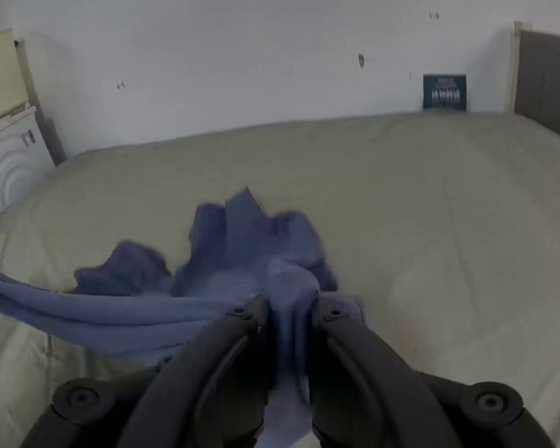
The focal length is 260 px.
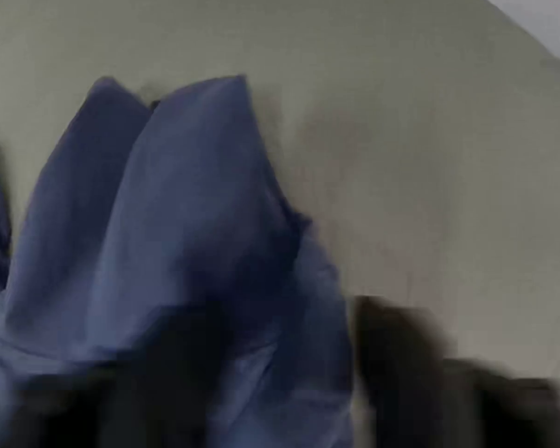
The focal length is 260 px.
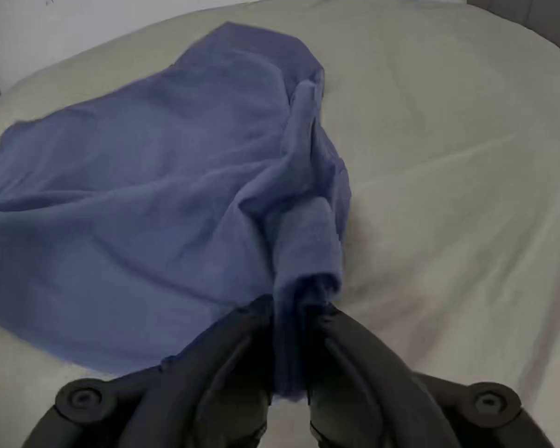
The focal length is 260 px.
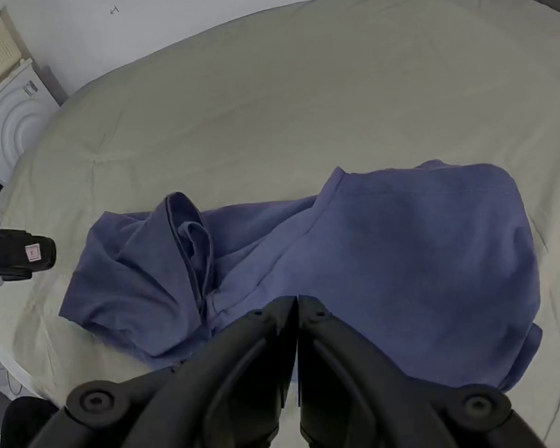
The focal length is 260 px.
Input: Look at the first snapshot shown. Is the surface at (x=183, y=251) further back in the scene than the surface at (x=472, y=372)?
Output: Yes
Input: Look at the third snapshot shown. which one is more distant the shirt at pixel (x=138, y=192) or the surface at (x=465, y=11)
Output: That would be the surface at (x=465, y=11).
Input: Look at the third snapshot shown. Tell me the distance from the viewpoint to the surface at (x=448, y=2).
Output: It's roughly 0.532 metres from the lens.
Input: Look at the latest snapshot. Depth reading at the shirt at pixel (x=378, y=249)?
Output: It's about 0.149 metres away.
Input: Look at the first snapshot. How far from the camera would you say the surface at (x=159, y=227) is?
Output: Around 0.466 metres.
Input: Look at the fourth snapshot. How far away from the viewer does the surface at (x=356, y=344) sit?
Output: The surface at (x=356, y=344) sits about 0.071 metres away.
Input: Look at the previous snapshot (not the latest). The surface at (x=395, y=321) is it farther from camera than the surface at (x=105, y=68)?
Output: No
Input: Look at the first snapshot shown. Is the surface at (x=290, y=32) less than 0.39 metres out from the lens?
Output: No
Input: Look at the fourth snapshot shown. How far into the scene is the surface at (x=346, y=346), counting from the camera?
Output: That's 0.071 metres.
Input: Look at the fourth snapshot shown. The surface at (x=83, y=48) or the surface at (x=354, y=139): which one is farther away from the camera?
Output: Farther: the surface at (x=83, y=48)
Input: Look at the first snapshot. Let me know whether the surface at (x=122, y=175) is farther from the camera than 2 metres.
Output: No
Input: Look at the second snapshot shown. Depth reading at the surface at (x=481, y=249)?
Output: Roughly 0.136 metres.
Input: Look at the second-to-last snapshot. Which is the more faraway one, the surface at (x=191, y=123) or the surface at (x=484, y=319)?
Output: Farther: the surface at (x=191, y=123)
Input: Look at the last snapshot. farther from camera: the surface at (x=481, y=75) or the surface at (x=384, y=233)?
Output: The surface at (x=481, y=75) is deeper.
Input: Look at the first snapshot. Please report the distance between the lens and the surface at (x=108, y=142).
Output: The camera is 1.074 metres from the surface at (x=108, y=142).
